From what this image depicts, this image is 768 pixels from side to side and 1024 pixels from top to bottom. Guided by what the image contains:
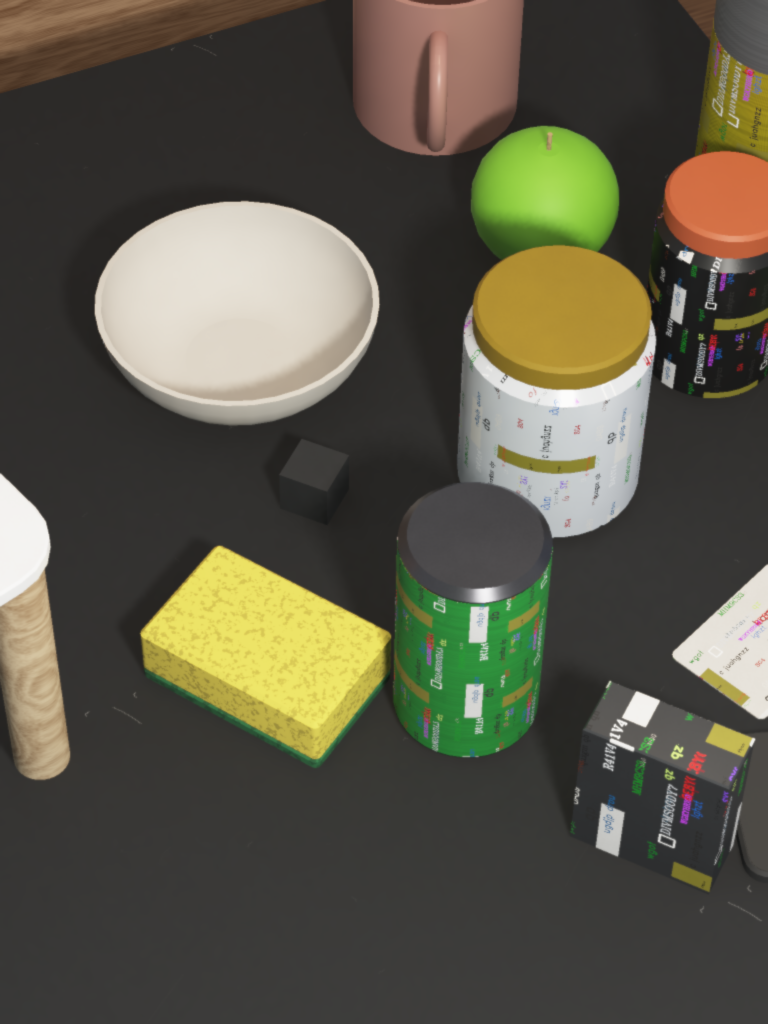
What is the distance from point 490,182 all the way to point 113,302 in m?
0.201

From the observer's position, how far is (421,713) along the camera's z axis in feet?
3.891

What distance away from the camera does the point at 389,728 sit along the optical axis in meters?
1.215

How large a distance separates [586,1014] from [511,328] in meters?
0.308

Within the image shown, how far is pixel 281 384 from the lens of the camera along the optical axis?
52.89 inches

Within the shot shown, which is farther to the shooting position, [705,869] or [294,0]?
[294,0]

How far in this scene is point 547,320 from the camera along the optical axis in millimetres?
1214

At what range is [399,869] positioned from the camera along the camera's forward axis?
1.167m

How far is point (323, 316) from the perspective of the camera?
1364 millimetres

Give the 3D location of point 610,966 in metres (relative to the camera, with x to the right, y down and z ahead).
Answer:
(0.096, 0.193, 1.137)

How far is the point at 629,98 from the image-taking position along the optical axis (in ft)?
4.887

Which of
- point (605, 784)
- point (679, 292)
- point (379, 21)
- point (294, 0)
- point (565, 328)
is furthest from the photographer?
point (294, 0)

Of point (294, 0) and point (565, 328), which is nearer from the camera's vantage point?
point (565, 328)

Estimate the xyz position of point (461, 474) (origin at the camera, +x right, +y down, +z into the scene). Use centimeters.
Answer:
(3.8, -1.8, 129.4)

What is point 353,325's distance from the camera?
52.99 inches

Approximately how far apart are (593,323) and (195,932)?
12.83 inches

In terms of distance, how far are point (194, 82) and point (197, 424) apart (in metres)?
0.256

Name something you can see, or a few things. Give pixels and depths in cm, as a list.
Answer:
- box (660,786): 111.8 cm
- jar (711,276): 127.4 cm
